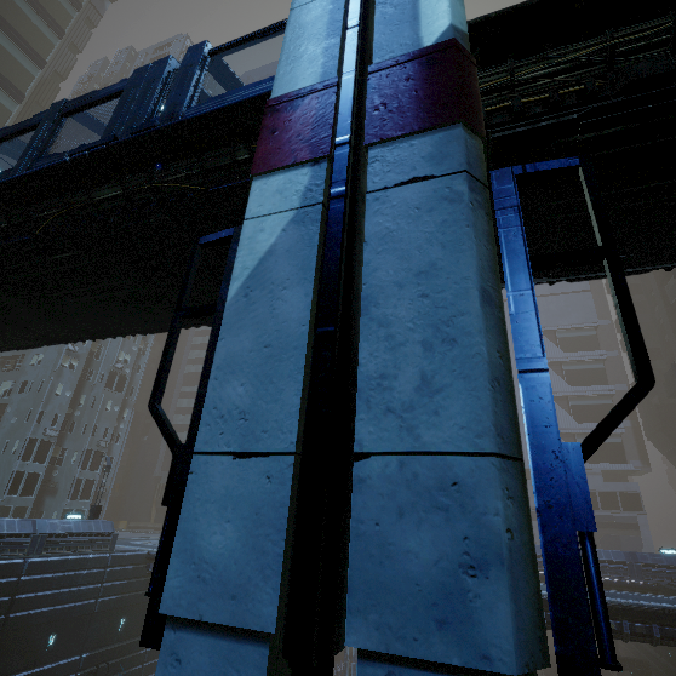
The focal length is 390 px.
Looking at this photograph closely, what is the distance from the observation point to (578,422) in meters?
60.3

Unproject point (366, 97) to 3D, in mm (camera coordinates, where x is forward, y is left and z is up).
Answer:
(3654, -275, 2270)

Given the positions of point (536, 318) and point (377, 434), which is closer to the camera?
point (377, 434)

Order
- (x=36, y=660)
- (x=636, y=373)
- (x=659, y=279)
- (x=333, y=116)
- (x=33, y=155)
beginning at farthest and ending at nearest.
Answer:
(x=659, y=279)
(x=36, y=660)
(x=33, y=155)
(x=333, y=116)
(x=636, y=373)

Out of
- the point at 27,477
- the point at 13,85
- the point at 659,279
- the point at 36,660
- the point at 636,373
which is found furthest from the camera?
the point at 659,279

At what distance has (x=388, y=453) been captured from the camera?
2.16m

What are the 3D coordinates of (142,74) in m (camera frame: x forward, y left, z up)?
(8.74, 4.34, 5.86)

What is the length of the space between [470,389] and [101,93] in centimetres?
1132

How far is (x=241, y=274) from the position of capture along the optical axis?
3.18 meters

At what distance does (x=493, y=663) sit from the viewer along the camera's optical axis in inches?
64.2

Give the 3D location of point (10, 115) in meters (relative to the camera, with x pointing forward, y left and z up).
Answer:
(41.59, 34.28, 23.31)

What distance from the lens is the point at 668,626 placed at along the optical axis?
65.0 feet

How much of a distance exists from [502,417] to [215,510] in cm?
179

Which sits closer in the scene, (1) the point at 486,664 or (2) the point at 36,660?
(1) the point at 486,664

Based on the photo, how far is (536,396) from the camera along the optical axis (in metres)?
2.28

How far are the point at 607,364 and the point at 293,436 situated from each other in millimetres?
77307

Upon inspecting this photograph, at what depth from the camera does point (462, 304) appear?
2.37 m

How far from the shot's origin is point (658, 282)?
5799cm

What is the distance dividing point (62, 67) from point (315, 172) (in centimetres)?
6704

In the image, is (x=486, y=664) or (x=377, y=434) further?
(x=377, y=434)

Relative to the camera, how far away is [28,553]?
24.6 m

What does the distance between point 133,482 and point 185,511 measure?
69.1 meters

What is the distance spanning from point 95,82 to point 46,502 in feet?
220
